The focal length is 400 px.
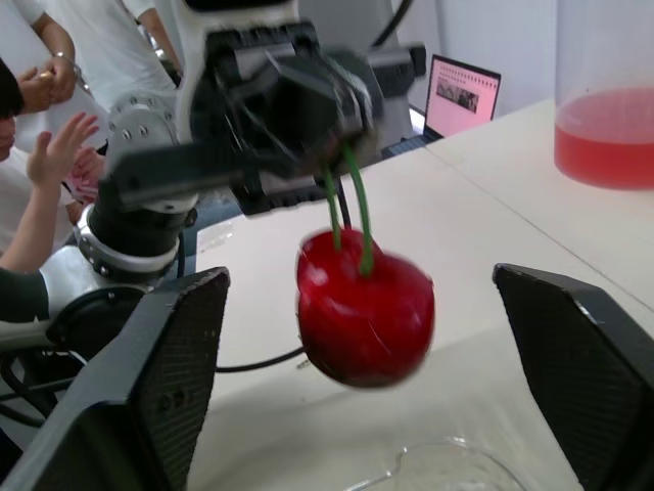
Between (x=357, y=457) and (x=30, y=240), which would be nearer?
(x=357, y=457)

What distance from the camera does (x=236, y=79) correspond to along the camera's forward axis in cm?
12.0

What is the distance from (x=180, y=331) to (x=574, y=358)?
7.0cm

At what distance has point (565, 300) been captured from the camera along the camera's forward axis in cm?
7.3

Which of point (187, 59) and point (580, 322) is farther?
point (187, 59)

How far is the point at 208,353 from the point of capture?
0.082 meters

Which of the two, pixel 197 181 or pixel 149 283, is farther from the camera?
pixel 149 283

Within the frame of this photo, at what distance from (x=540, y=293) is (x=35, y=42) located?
1.227 metres

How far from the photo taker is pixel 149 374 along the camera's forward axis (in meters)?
0.059

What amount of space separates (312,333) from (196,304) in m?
0.026

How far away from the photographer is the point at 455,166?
0.579 meters

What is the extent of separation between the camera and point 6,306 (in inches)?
9.62

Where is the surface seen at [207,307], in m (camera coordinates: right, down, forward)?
(-0.025, 0.012, 0.083)

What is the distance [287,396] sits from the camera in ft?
1.111

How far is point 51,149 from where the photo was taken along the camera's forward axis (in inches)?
32.55

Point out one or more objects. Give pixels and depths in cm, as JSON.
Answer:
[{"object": "cherries", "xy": [364, 307], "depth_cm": 8.5}]

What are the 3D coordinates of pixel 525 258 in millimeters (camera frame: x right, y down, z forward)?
(196, 11, 400)

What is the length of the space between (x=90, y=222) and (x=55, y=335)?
7.6cm
